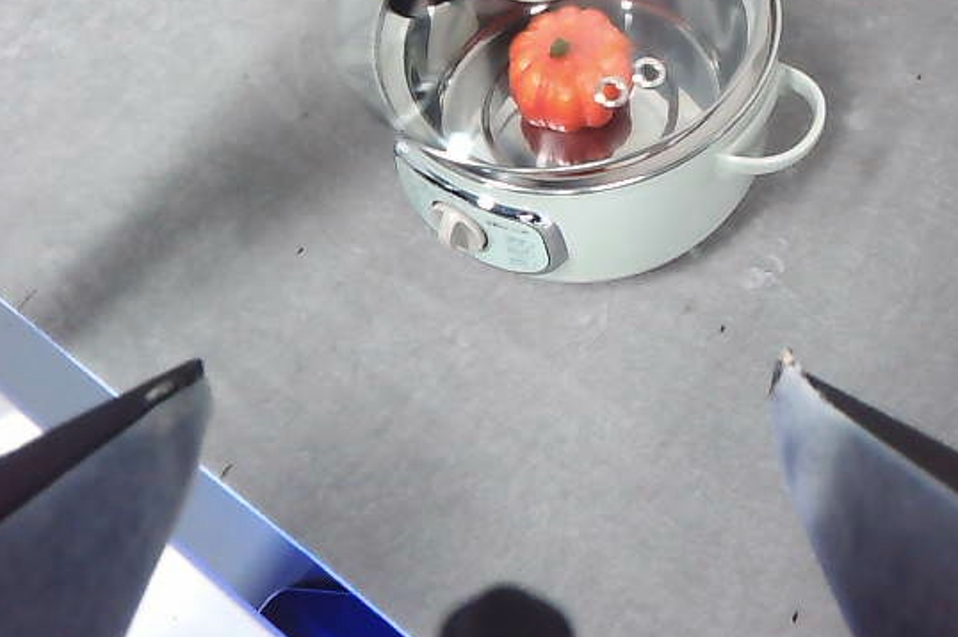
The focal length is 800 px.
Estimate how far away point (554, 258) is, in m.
0.472
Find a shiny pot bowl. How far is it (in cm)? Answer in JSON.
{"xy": [592, 203], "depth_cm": 42.2}
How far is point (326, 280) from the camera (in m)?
0.568
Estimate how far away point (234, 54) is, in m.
0.683
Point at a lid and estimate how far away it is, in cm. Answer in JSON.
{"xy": [659, 24], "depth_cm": 54.6}
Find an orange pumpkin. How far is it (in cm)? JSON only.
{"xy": [572, 47], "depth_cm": 47.8}
